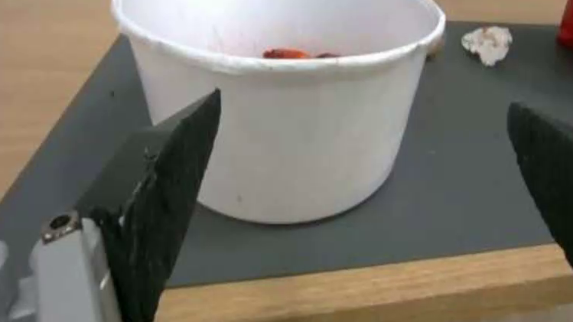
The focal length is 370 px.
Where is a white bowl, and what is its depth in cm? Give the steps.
Location: (310, 136)
Opposite edges: (138, 72), (410, 105)
Span in pixels = √((410 − 138)² + (105 − 72)²) = 274 px
Actual span ≈ 16.3 cm
Depth = focal length × actual span / span in pixels = 370 × 16.3 / 274 = 22.0 cm
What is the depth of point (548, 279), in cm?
23.1
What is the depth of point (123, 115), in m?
0.313
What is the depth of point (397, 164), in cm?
30.1
